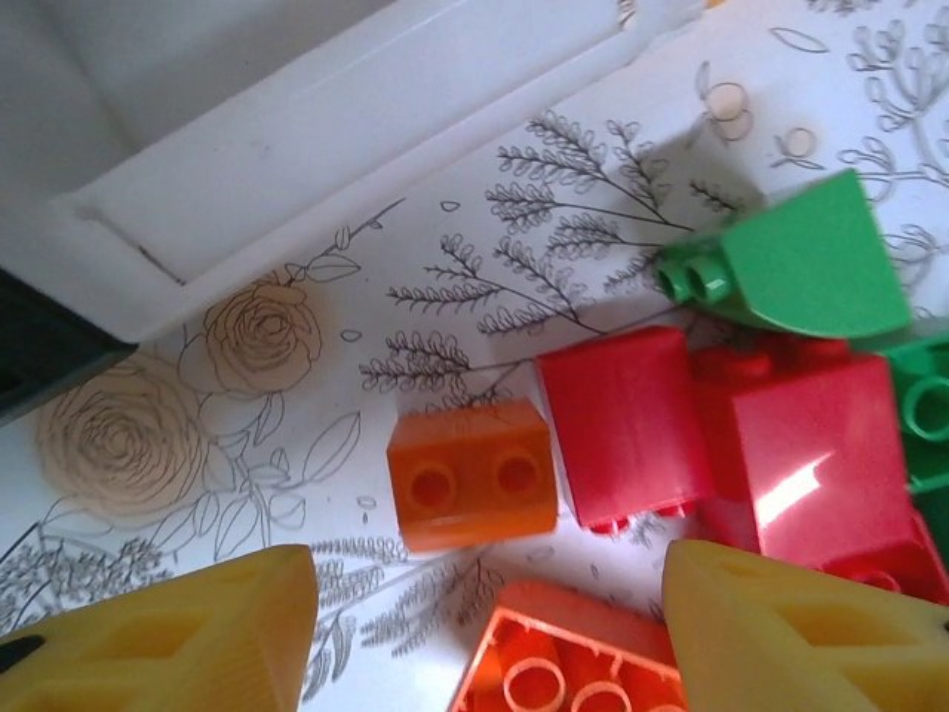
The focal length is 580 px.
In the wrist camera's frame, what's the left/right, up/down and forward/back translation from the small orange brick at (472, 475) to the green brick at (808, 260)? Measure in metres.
right by 0.063, up by 0.040, back by 0.002
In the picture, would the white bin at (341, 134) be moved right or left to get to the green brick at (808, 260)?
right
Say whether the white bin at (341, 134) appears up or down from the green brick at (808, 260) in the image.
up
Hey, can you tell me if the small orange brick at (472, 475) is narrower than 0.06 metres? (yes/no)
yes
